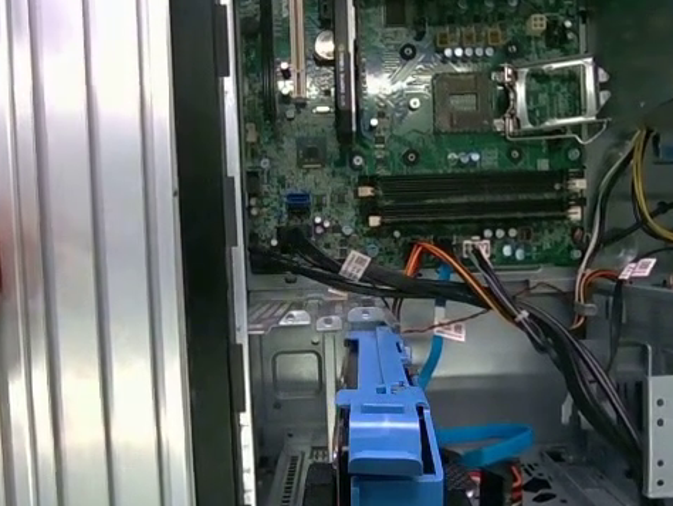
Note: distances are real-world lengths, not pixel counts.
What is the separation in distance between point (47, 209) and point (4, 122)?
0.071 meters

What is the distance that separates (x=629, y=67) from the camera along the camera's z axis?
1.155 feet

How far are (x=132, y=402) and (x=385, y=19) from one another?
13.38 inches

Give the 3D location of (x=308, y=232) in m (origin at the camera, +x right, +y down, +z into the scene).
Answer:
(-0.019, -0.014, 0.401)

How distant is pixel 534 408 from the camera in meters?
0.425

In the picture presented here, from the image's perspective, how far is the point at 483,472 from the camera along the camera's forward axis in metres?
0.252

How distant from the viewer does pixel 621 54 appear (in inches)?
14.23

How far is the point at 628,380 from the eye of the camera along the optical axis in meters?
0.345

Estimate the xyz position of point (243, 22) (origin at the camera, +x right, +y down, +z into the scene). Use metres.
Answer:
(-0.065, -0.162, 0.403)

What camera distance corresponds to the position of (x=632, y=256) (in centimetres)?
41.0

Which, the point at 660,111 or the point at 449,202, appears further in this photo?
the point at 449,202

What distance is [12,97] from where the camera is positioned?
42.6 centimetres

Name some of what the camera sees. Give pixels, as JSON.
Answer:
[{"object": "loose blue flat cable", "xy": [484, 438]}]

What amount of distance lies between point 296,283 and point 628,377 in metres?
0.231

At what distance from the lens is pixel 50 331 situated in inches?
16.84

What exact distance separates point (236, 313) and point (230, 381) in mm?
31

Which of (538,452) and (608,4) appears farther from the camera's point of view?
(538,452)
